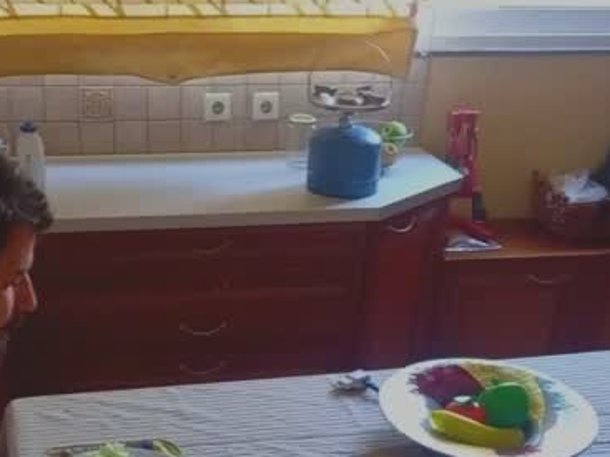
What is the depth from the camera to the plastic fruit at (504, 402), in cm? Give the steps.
Opposite edges: (478, 403), (531, 403)
Real size across the line of sight ~ 8.3 cm
Size in the image = 531 - 478 = 53 px
Focal length ~ 1100 px
Distance = focal length * real size / size in the image = 1100 * 8.3 / 53 = 172.3 cm
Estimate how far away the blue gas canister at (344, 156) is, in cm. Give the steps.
Opposite edges: (345, 113), (345, 199)
Real size across the line of sight ~ 21.2 cm
Size in the image = 199 - 113 = 86 px
Distance = focal length * real size / size in the image = 1100 * 21.2 / 86 = 271.2 cm
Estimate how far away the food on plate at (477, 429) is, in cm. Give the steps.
Opposite edges: (428, 419), (524, 445)
Real size across the line of sight ~ 15.3 cm
Size in the image = sqrt((524 - 428)**2 + (445 - 419)**2) = 99 px
Distance = focal length * real size / size in the image = 1100 * 15.3 / 99 = 170.0 cm
